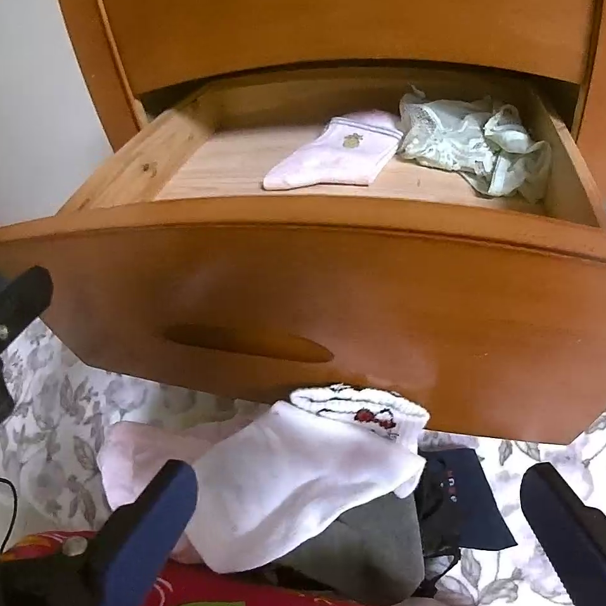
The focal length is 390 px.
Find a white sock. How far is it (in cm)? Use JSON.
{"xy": [388, 416], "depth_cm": 19.7}
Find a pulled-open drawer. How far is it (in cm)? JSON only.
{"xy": [515, 318], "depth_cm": 13.4}
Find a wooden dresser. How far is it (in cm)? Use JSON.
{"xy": [222, 29], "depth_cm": 21.3}
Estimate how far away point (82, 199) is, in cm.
23.4
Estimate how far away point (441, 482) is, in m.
0.31
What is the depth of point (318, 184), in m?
0.30
